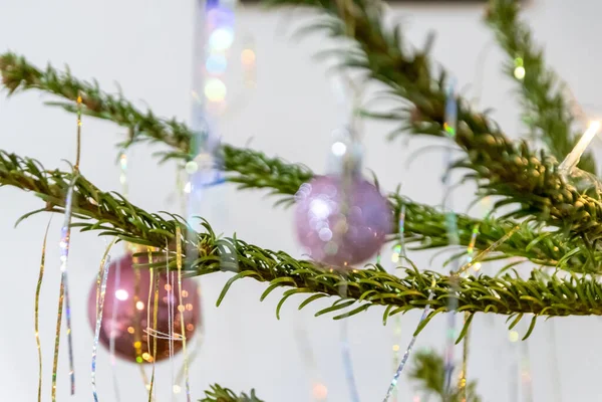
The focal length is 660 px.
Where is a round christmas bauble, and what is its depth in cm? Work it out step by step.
Pixel: (137, 312)
Opposite edges: (88, 304), (200, 319)
Size in pixels = √((200 - 88)² + (319 - 304)²) = 113 px
True size ≈ 5.5 cm
Depth = focal length · true size / size in pixels = 660 · 5.5 / 113 = 32.1 cm
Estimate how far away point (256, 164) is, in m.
0.34
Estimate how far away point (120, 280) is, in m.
0.33
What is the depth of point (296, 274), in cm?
24.1
